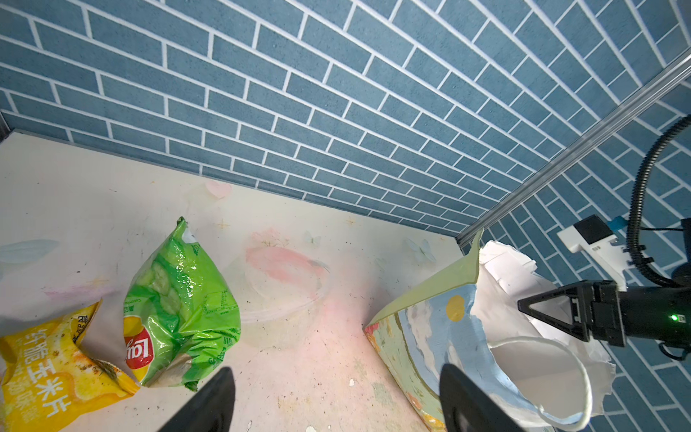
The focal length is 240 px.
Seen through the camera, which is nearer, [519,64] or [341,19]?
[341,19]

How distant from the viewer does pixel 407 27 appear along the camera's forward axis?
397 millimetres

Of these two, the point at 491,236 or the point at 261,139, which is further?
the point at 491,236

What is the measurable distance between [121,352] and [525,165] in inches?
37.57

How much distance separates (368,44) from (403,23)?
0.200 ft

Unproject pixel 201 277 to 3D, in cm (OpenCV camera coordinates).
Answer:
(-15.7, 4.9, 28.0)

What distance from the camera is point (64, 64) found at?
1.201ft

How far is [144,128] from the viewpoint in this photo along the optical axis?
448 millimetres

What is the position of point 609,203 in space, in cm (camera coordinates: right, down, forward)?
(67.9, -6.6, 60.3)

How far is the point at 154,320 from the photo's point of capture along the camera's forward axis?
26.4 centimetres

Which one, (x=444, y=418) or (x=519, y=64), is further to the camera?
(x=519, y=64)

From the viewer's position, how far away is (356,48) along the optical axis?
0.41 metres

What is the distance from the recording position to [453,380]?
82 millimetres

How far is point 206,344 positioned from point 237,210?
289mm

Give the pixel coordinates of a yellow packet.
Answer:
(41,366)

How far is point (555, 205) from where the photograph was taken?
0.70 meters

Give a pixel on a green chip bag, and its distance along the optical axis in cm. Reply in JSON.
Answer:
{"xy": [179, 300], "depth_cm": 26.4}

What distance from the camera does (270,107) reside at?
1.490 ft

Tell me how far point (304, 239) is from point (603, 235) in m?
0.48
